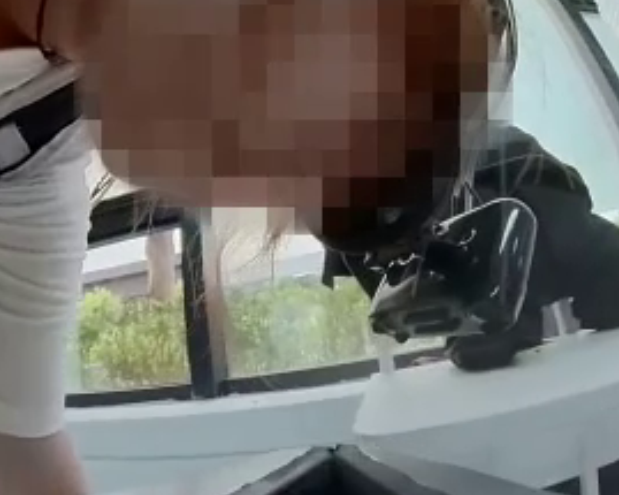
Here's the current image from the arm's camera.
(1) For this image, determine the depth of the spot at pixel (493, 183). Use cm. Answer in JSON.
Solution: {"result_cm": 51.6}
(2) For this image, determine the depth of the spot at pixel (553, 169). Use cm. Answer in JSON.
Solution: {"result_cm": 49.2}
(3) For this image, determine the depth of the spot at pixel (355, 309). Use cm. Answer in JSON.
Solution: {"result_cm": 107.5}
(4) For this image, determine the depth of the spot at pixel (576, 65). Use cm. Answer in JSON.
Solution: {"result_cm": 118.3}
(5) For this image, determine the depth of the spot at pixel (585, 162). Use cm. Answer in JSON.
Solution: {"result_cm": 107.3}
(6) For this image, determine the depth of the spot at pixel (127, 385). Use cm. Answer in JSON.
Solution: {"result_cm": 109.5}
